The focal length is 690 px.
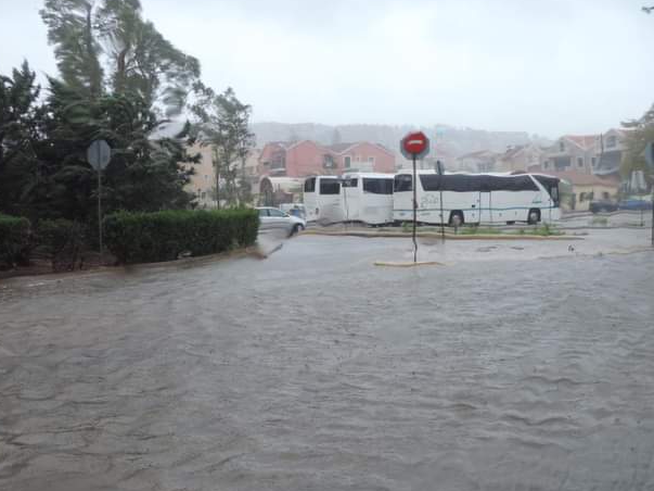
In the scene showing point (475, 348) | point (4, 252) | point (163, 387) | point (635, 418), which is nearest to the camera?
point (635, 418)

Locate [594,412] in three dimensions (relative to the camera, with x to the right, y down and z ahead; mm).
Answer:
(1696, 1054, 4322)

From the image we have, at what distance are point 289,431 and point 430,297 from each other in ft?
18.1

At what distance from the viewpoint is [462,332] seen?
685 cm

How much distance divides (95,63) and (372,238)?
15.0m

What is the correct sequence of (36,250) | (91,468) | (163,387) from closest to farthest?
(91,468)
(163,387)
(36,250)

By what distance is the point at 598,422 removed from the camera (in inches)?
163

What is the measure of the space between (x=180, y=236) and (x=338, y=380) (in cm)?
1189

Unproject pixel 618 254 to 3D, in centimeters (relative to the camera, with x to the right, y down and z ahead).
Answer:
(663, 21, 1560)

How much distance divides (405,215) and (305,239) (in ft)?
37.9

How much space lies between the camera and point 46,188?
1843cm

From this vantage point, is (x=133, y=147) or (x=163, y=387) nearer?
(x=163, y=387)

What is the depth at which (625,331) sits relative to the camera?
6761 millimetres

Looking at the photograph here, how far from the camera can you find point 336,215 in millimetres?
37106

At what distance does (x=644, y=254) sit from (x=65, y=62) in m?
24.4

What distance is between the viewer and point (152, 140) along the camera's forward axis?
2031 cm

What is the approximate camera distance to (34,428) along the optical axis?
13.5 ft

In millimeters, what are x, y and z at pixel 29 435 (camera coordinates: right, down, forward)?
(-1751, 1115, 4006)

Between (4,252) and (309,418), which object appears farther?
(4,252)

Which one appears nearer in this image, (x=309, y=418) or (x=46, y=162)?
(x=309, y=418)

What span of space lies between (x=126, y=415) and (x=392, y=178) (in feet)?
110

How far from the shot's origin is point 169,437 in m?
3.95

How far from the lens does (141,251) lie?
15624mm
